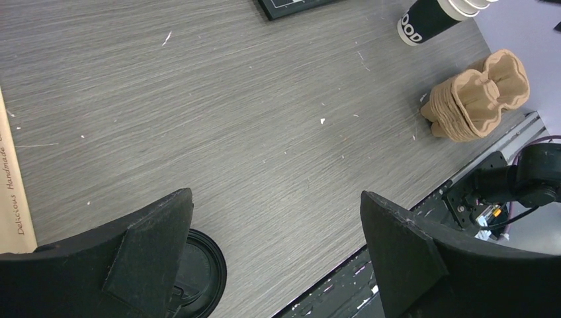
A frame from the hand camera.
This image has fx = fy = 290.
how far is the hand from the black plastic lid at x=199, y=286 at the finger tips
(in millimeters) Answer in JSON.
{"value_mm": 180}
